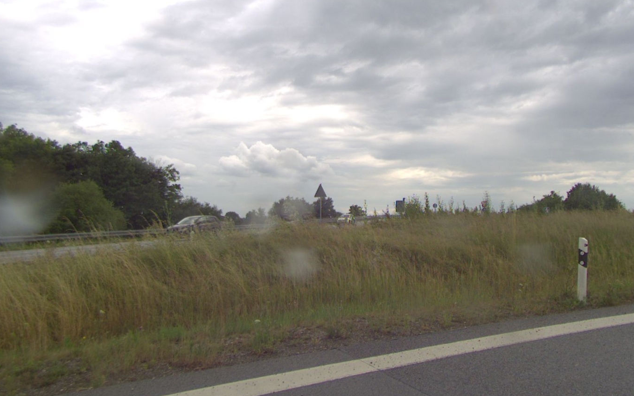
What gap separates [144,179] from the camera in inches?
3079

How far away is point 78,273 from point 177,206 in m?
67.4

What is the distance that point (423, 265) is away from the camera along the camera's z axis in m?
11.7

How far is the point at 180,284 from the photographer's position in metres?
8.49

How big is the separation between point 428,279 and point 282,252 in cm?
340

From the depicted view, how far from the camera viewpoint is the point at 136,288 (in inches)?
314

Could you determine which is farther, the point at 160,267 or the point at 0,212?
the point at 0,212

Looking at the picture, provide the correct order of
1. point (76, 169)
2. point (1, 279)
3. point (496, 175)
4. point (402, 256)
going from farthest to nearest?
point (496, 175), point (76, 169), point (402, 256), point (1, 279)

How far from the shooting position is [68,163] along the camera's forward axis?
7213 cm

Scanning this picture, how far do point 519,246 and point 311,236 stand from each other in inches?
252

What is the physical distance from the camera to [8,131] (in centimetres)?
7587

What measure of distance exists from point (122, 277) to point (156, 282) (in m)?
0.58

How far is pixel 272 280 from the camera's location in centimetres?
922

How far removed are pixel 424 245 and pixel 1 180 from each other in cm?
3587

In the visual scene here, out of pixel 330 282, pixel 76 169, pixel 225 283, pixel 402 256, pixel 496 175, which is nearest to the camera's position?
pixel 225 283

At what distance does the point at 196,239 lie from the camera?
1011 centimetres

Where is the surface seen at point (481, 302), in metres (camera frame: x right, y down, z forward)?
(2.68, 1.63, 7.47)

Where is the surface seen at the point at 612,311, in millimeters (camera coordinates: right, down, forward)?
(4192, 1550, 6535)

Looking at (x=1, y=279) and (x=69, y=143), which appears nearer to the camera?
(x=1, y=279)

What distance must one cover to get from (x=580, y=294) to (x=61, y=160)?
77.4m

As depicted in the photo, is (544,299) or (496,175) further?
(496,175)

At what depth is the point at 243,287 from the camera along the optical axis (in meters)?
8.68

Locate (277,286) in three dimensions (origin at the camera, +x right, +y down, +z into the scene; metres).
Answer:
(-0.75, 1.60, 8.63)
